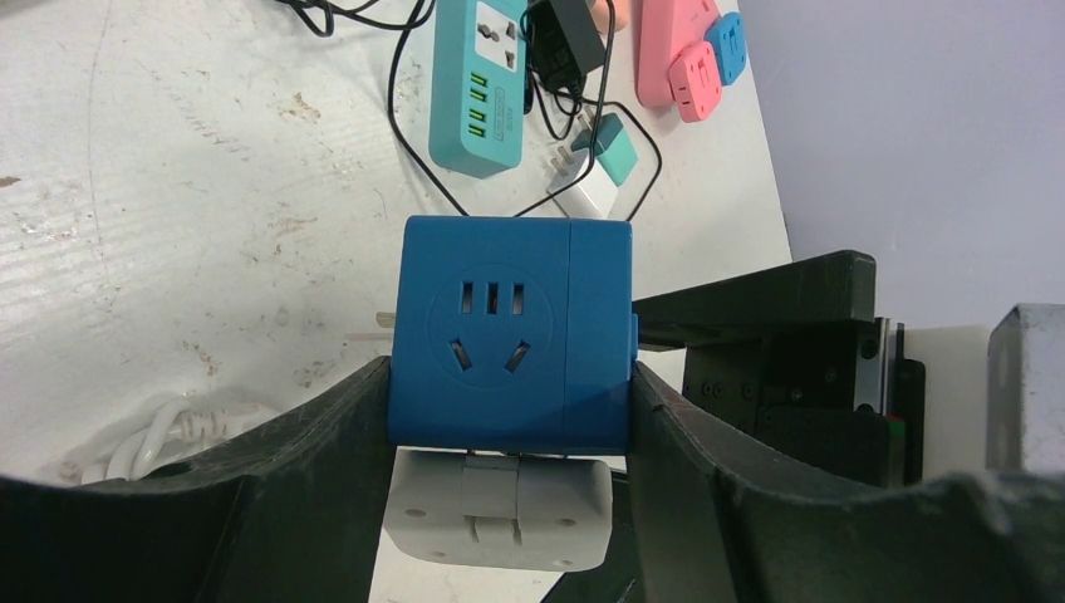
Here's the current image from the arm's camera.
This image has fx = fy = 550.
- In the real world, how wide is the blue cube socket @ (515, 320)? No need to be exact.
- roughly 6 centimetres
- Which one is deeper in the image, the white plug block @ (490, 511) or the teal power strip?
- The teal power strip is more distant.
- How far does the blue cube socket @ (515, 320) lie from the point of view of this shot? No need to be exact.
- Its depth is about 13 centimetres.
